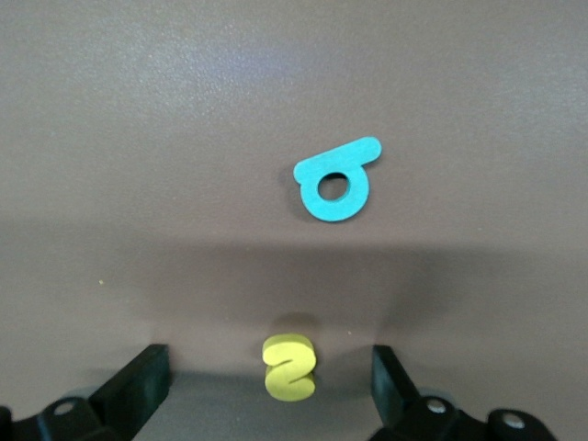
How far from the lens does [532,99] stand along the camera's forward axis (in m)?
0.130

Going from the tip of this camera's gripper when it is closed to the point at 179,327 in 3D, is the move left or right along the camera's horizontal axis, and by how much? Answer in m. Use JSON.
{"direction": "left", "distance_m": 0.035}

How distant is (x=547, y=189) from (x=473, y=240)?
34 mm

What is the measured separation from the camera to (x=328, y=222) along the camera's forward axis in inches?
5.31

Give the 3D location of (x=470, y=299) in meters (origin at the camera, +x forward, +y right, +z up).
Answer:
(0.140, 0.069, -0.031)

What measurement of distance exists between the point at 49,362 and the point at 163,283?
0.057 meters

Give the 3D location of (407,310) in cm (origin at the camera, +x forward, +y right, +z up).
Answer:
(14.0, 4.4, -3.5)

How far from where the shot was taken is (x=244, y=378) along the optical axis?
143 millimetres

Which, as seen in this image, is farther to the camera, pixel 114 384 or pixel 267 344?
pixel 267 344

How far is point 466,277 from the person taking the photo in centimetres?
13.9

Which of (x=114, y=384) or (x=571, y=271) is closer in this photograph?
(x=114, y=384)

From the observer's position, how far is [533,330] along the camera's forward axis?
14.2cm

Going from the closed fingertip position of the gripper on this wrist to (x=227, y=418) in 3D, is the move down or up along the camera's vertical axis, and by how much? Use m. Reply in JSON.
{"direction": "down", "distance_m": 0.021}

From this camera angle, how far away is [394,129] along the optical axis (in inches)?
5.15

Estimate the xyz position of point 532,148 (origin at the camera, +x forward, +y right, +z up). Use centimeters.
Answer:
(13.3, 8.9, 2.8)

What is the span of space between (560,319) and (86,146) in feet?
0.642

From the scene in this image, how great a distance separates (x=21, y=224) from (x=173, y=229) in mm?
57

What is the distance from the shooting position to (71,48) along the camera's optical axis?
125 millimetres

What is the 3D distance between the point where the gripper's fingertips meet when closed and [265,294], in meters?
0.041

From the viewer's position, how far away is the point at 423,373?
14.4 cm

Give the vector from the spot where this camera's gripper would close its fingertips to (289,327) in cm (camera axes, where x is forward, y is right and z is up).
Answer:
(-2.3, 0.8, 1.8)

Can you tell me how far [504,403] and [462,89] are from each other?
0.420 ft

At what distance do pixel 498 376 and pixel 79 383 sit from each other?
6.71 inches

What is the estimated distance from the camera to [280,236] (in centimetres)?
13.5
